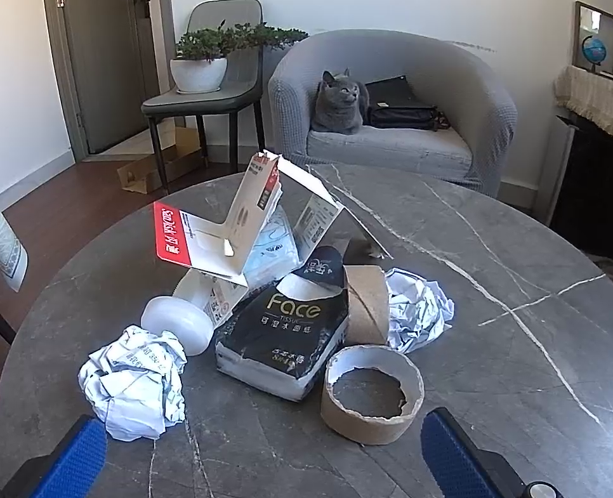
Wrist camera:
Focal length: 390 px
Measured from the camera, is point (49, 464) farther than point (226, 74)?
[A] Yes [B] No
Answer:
B
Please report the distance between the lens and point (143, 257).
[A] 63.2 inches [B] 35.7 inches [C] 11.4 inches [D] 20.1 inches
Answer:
C
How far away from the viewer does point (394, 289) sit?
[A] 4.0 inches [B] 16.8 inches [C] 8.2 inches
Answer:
C
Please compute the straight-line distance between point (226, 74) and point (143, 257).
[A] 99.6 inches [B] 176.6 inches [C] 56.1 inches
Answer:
C
